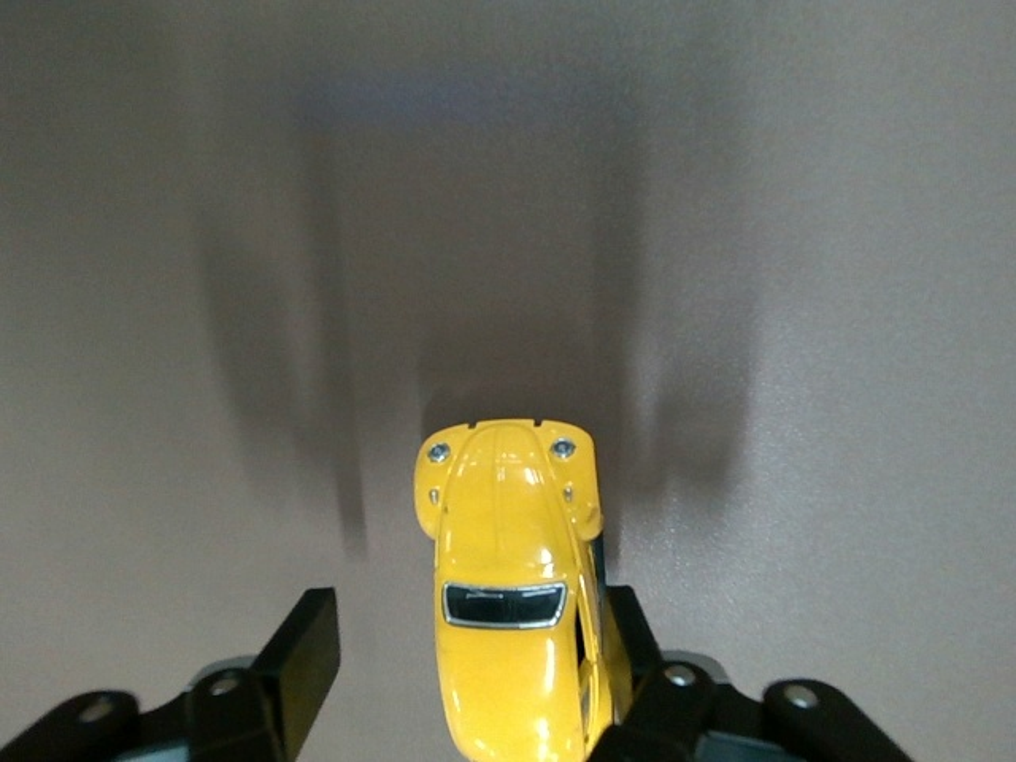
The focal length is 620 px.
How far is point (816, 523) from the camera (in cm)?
15.9
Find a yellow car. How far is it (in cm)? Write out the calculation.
Pixel: (505, 499)
Endpoints: (435, 597), (600, 586)
Size in the image = √((600 - 435)² + (597 - 586)²) = 165 px
True size ≈ 3.8 cm
Depth = focal length × true size / size in the image = 620 × 3.8 / 165 = 14.3 cm
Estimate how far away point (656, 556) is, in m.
0.168
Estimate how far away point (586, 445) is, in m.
0.148
